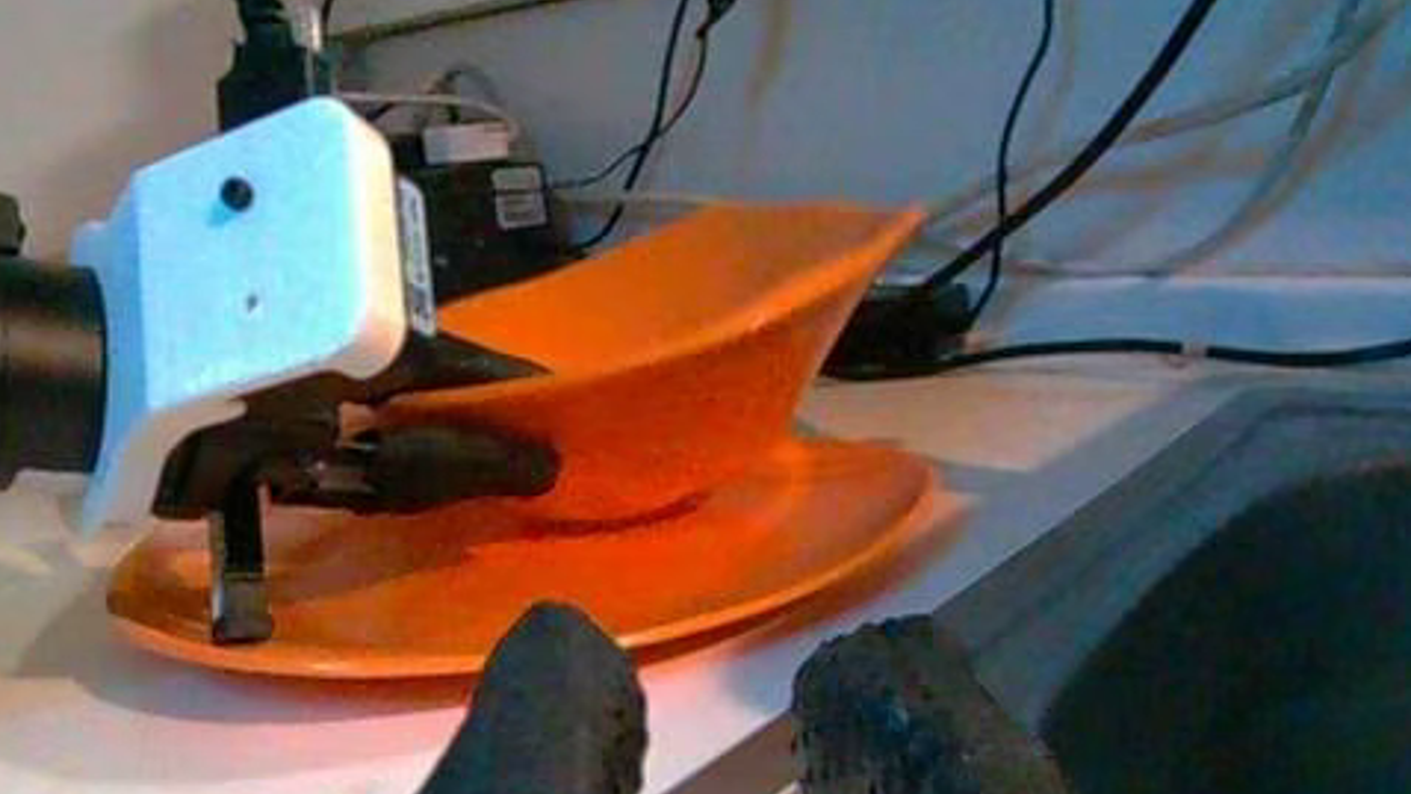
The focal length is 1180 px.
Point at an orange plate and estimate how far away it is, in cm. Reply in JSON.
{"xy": [376, 597], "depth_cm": 31.9}
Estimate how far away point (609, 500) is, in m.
0.329
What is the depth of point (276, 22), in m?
0.239
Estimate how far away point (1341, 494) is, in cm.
39.8
